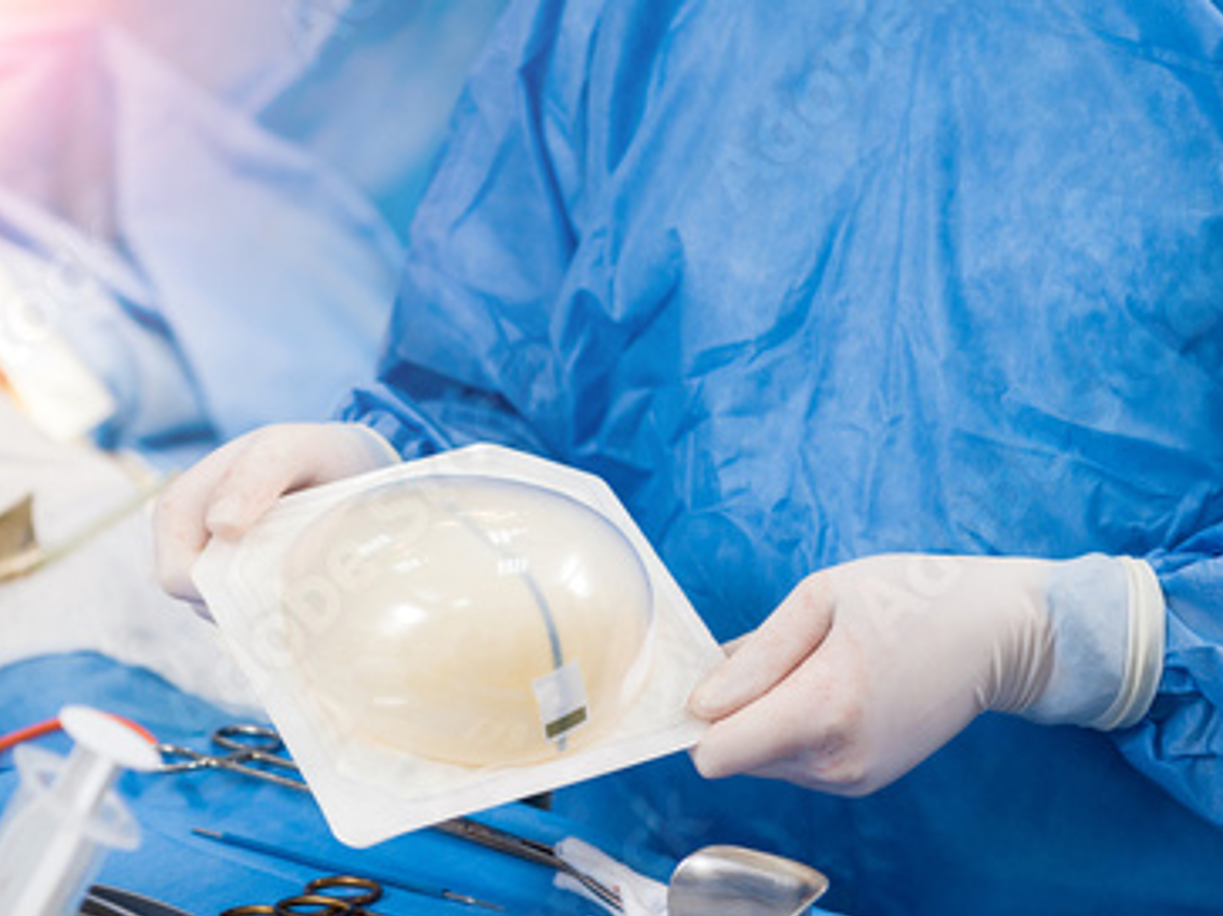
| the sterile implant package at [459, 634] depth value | 864mm |
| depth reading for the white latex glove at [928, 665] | 898mm |
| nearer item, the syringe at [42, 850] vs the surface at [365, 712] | the syringe at [42, 850] |
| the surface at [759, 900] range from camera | 840mm |
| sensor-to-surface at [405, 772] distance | 867mm |
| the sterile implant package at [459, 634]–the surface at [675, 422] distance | 262mm |
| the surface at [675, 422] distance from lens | 1092mm |
